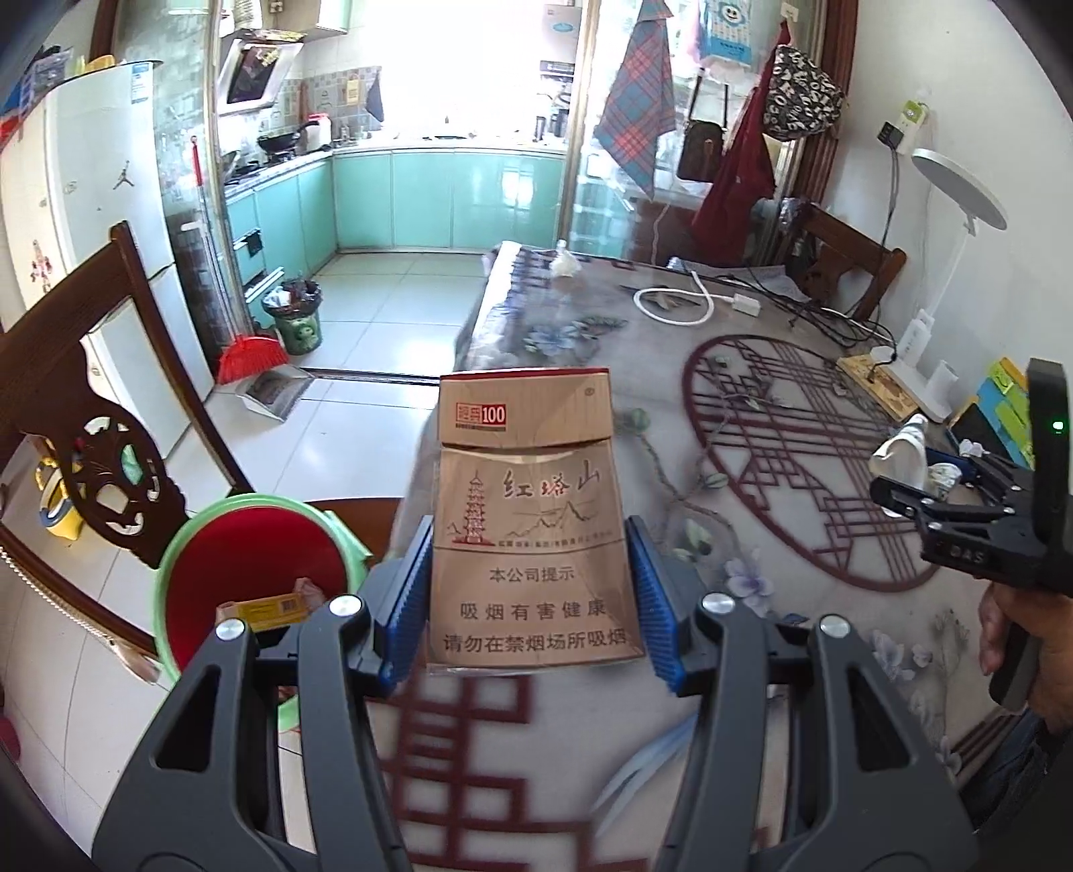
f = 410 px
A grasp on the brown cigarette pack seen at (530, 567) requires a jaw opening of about 5.1 centimetres.
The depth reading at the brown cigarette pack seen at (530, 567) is 10.2 centimetres.
